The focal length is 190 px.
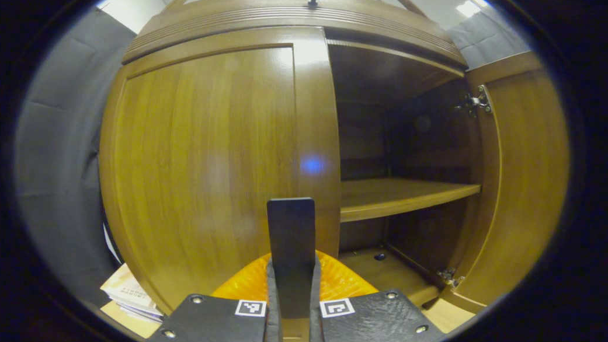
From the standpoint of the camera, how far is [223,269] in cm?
15.5

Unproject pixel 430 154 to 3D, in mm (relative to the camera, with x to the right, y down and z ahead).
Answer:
(284, -36, 350)

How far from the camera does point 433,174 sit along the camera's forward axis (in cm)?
34.2

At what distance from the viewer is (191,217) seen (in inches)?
5.88

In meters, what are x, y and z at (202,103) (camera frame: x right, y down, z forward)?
(-0.094, -0.071, 0.146)

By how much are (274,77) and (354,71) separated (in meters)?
0.173

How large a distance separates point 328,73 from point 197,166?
15.7cm

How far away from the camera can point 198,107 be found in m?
0.145

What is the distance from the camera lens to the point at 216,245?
0.502 ft

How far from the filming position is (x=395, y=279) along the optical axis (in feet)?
1.205

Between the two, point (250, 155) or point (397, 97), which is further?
point (397, 97)

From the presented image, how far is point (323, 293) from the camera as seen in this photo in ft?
0.269

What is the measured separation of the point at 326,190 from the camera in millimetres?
157

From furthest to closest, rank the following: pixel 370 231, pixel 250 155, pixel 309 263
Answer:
pixel 370 231 > pixel 250 155 > pixel 309 263

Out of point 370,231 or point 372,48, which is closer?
point 372,48

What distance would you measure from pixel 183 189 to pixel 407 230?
1.759 ft

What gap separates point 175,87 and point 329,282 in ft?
0.753

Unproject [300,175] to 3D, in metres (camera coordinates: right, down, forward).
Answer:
(-0.003, 0.004, 0.156)

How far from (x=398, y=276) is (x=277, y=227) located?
473mm

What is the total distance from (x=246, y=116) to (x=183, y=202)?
0.109 m

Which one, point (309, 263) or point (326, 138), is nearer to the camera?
point (309, 263)

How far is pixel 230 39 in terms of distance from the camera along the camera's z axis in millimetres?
139

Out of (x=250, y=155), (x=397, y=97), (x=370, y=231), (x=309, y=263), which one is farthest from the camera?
(x=370, y=231)
